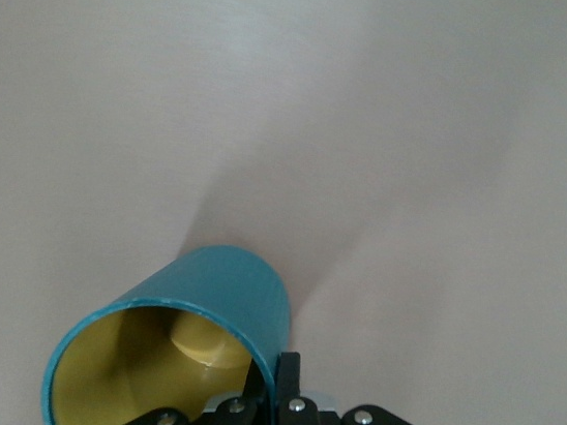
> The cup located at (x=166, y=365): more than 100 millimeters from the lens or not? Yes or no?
yes
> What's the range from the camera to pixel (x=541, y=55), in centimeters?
20.8 centimeters
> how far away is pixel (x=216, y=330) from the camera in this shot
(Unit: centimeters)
21.2 centimeters
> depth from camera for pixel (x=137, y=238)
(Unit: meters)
0.228 meters
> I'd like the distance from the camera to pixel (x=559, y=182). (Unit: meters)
0.217 meters
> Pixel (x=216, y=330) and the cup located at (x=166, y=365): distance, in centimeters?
3.0 centimeters
